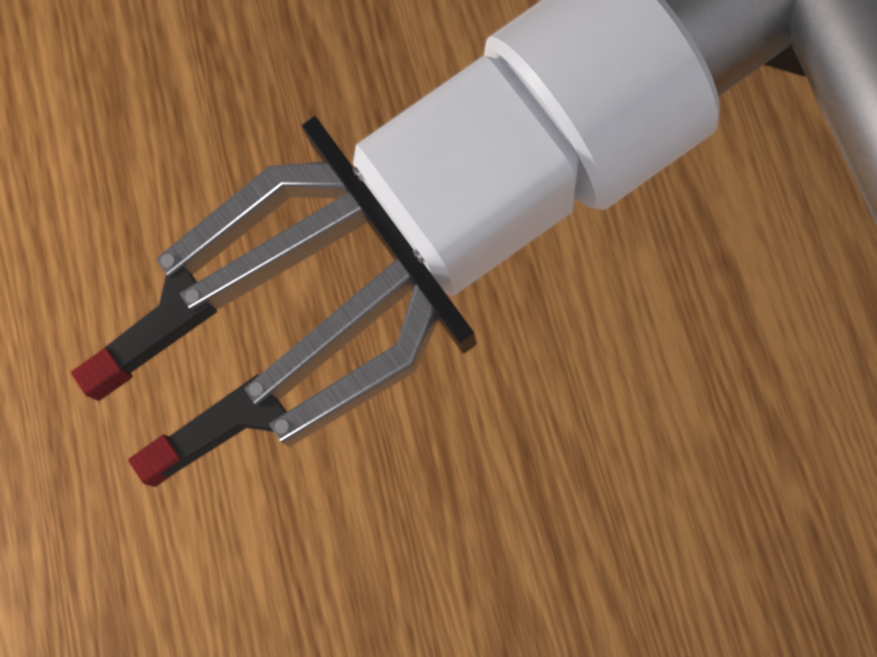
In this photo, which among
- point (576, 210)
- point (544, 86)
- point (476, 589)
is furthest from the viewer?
point (576, 210)

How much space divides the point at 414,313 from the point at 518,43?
0.305ft

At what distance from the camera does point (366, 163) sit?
1.448 ft

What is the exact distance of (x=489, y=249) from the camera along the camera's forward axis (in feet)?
1.486

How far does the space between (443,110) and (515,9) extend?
0.352m

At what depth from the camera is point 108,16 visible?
772mm

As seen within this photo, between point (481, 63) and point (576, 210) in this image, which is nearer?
point (481, 63)

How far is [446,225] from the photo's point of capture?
0.434 m

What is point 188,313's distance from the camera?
0.458 metres

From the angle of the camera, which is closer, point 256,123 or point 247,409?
point 247,409

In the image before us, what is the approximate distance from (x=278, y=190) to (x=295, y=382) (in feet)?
0.211

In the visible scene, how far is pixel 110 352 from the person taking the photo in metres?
0.457

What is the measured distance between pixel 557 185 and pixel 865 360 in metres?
0.328

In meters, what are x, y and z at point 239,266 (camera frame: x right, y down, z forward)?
(-0.066, -0.020, 0.456)

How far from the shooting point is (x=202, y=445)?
1.472 feet

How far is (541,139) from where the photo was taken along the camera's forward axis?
43.7 centimetres

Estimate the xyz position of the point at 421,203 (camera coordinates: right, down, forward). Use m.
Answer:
(-0.005, -0.040, 0.436)

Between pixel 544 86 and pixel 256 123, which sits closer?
pixel 544 86

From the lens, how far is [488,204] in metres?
0.435

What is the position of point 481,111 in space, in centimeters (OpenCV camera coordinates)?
(1.4, -6.9, 44.1)

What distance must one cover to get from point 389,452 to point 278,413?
0.247 meters

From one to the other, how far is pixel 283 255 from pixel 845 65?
0.620 ft

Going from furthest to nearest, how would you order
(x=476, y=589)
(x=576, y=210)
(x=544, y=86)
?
(x=576, y=210) > (x=476, y=589) > (x=544, y=86)
